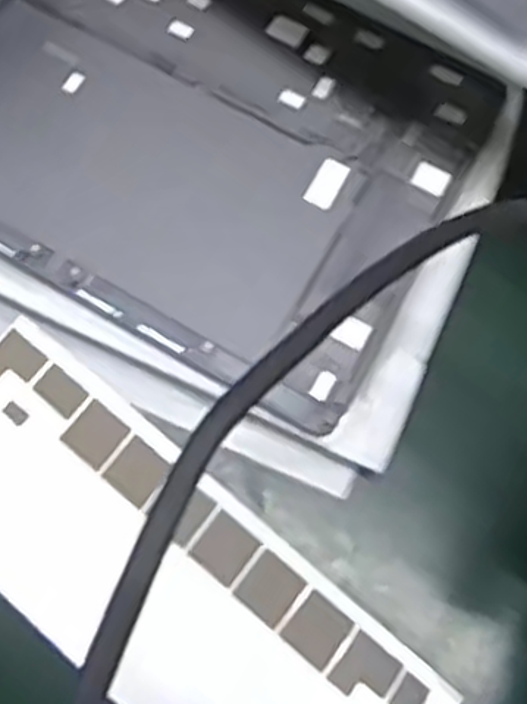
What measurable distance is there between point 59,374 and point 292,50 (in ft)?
0.552

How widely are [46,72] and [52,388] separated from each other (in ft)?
0.440

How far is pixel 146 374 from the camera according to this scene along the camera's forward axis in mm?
398

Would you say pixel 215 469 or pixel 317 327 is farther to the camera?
pixel 215 469

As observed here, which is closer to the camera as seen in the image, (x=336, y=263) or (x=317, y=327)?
(x=317, y=327)

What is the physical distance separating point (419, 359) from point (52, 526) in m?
0.154

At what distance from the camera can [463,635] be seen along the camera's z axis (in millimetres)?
392

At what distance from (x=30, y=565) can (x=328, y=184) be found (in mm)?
187

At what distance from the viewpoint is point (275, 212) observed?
40.2 cm

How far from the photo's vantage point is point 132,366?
1.308 ft

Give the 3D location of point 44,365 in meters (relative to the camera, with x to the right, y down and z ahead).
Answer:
(-0.088, 0.004, 0.401)

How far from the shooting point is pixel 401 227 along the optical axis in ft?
1.307

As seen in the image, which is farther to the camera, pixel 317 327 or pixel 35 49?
pixel 35 49

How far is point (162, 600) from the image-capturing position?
1.282ft

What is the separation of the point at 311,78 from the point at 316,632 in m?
0.219

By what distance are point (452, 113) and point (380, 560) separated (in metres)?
0.181

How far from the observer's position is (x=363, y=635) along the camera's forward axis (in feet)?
1.273

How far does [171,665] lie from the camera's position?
1.271 feet

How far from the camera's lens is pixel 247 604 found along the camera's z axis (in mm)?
390

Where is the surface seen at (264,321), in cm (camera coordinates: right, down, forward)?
(0.0, -1.3, 39.6)

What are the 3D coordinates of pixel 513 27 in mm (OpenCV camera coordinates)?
(80, -104, 306)
